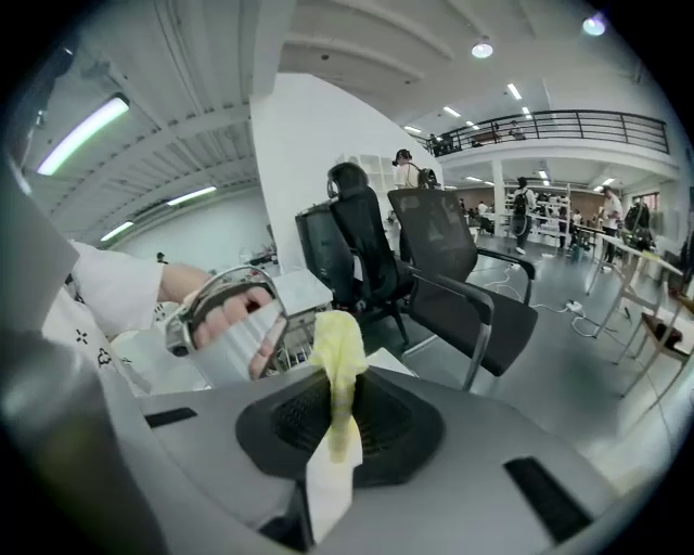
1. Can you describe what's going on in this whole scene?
A fisheye view shows a large white indoor space with office chairs, tables and a railed balcony in the background. Several people are standing or moving around the room. In the foreground there is a grey device with a yellow cloth-like item at its front, and a person's hand in a metal-framed handle is on the left.
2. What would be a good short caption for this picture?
Fisheye view of a busy, open workspace
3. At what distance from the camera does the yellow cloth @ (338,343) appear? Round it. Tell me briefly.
That's 10 centimetres.
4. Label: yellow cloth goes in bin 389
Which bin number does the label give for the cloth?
Bin 389
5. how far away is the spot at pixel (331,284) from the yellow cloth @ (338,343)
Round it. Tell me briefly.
Straight line: 139 centimetres.
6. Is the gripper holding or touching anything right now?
It appears to be holding a soft, crumpled yellow item that looks like a cloth.
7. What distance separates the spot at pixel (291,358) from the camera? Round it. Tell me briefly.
Maybe 126 centimetres.
